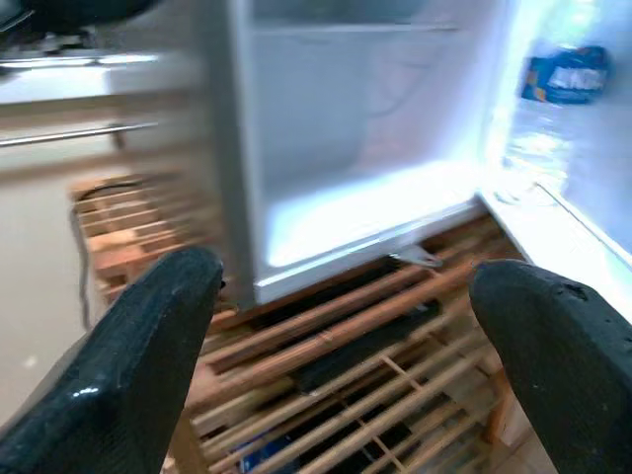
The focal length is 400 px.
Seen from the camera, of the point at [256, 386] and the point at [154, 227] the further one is the point at [154, 227].
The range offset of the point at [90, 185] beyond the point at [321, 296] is 11.1 in.
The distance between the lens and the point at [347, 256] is 14.6 in.
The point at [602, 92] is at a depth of 13.9 in.
